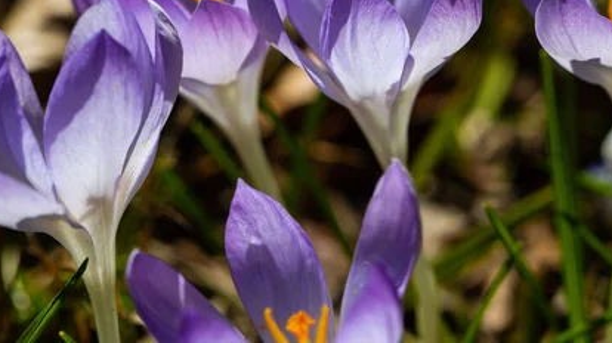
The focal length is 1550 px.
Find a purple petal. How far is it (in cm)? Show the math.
Pixel: (93, 123)
Edges: (80, 222), (110, 36)
Size in pixels = sqrt((110 - 80)**2 + (222 - 36)**2) = 188 px
True size ~ 3.3 cm
Depth = focal length * true size / size in pixels = 1550 * 3.3 / 188 = 27.2 cm
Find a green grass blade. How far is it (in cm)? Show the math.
Pixel: (563, 200)
Edges: (543, 52), (578, 324)
Size in pixels = sqrt((578 - 543)**2 + (324 - 52)**2) = 274 px
True size ~ 5.9 cm
Depth = focal length * true size / size in pixels = 1550 * 5.9 / 274 = 33.4 cm
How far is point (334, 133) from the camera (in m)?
0.476
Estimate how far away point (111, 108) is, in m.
0.269
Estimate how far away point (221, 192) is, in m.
0.442
